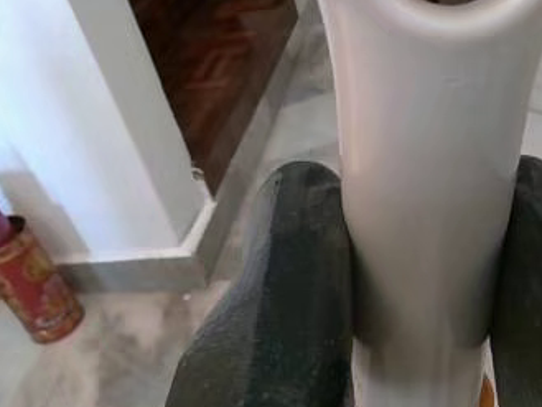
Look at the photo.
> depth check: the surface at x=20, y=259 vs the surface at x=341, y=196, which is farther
The surface at x=20, y=259 is further away.
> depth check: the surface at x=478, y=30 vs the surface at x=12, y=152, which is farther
The surface at x=12, y=152 is further away.
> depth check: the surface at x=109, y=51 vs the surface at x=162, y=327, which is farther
The surface at x=162, y=327 is further away.
